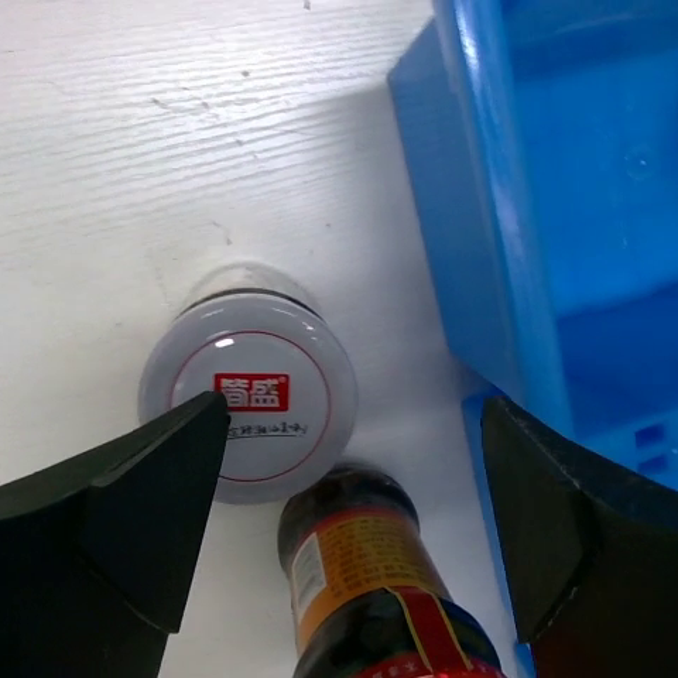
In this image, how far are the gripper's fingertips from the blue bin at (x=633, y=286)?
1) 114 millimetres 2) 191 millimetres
2) 191 millimetres
